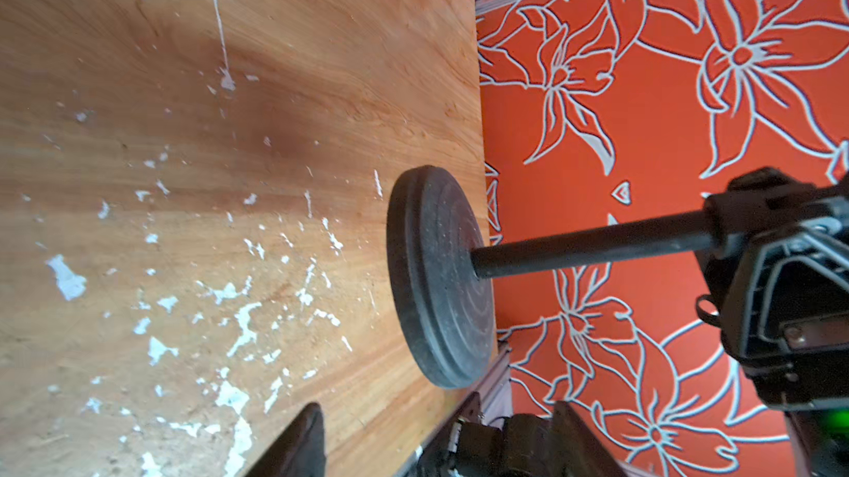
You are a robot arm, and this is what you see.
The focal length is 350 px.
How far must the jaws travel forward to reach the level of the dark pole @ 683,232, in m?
0.073 meters
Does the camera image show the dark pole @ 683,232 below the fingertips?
no
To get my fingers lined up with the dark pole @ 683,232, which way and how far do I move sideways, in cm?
right by 10.9 centimeters
